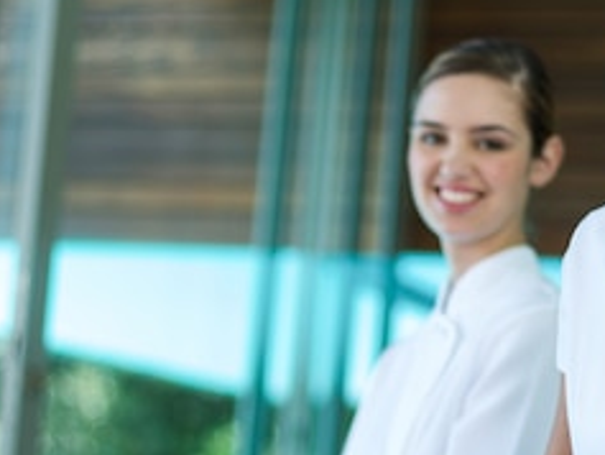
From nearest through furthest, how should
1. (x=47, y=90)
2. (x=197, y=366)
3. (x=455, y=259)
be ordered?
(x=455, y=259) → (x=47, y=90) → (x=197, y=366)

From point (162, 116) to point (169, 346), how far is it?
2.23 feet

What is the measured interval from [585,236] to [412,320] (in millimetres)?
4760

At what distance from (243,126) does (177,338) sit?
2.50 ft

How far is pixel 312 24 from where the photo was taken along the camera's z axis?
6731 millimetres

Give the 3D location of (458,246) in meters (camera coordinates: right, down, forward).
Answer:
(0.23, 0.03, 2.99)

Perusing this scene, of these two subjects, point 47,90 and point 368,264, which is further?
point 368,264

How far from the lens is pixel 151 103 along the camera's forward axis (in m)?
5.94

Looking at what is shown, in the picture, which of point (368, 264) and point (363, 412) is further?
point (368, 264)

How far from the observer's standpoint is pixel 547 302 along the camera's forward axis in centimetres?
279

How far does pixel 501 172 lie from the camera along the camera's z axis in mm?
2966

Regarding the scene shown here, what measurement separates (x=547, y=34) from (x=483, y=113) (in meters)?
3.94

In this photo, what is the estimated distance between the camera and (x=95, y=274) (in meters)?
5.54

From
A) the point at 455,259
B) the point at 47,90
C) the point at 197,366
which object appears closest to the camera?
the point at 455,259

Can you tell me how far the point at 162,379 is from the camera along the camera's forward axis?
236 inches

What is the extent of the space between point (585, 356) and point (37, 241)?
9.60 ft

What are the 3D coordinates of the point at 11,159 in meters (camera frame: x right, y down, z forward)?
(-0.70, -0.16, 4.87)

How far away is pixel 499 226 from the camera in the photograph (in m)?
2.97

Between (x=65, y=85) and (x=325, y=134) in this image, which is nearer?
(x=65, y=85)

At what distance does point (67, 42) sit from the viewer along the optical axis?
5012mm

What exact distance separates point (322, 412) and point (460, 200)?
151 inches

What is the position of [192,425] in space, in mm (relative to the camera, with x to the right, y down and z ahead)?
(-345, 621, 6325)

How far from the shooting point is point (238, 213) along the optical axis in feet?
20.8
